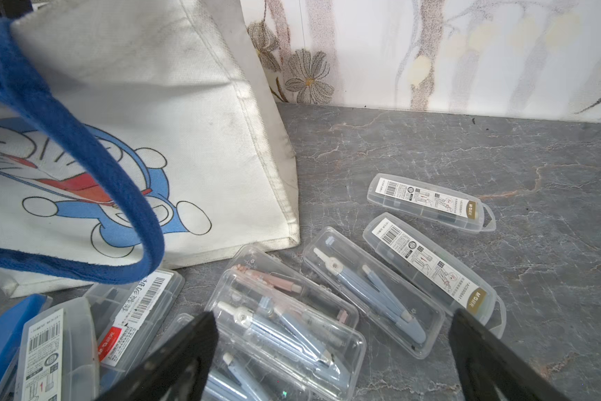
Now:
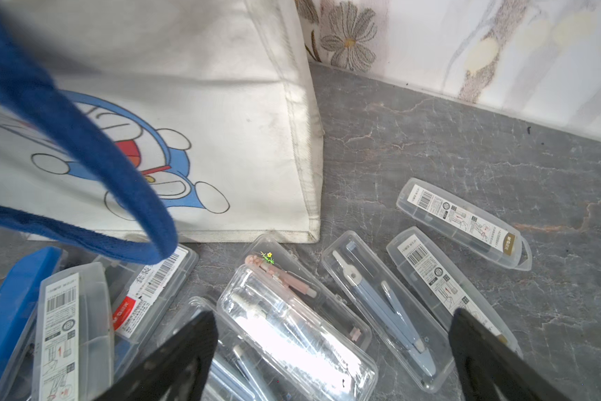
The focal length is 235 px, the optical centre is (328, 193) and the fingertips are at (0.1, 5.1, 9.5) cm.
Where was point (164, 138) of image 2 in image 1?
[142, 159]
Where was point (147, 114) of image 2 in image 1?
[125, 134]
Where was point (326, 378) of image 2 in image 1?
[317, 360]
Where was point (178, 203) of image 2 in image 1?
[164, 230]
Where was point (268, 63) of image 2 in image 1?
[216, 67]
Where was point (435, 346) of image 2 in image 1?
[422, 316]
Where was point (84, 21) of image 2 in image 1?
[71, 37]
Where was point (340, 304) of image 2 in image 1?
[325, 292]
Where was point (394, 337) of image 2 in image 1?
[380, 312]
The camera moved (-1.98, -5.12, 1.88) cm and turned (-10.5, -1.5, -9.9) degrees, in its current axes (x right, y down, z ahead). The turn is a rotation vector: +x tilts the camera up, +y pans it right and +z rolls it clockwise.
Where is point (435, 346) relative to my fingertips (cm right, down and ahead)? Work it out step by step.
Match in image 1: (422, 316)
Lens distortion: small
Without the rotation = (422, 316) rotated by (10.5, 1.5, 9.9) degrees = (404, 280)
Disparity in y = 280 − 346 = -66 px
Pixels from centre = 280 − 193 = 87 px
Depth = (focal length × move down − pixels from centre × move ahead) ÷ disparity = (235 × (-5.12) − 87 × 1.88) ÷ (-66) = (-1203.2 − 163.56) ÷ (-66) = -1366.76 ÷ (-66) = 20.7 cm
Right of the camera ≈ 9.3 cm
Down from the camera ≈ 12.6 cm
Offset = (right, down, depth) − fingertips = (9.3, 12.6, 20.7) − (0.1, 5.1, 9.5) = (9.2, 7.5, 11.2) cm
Would the fingertips close on that exact spot? no
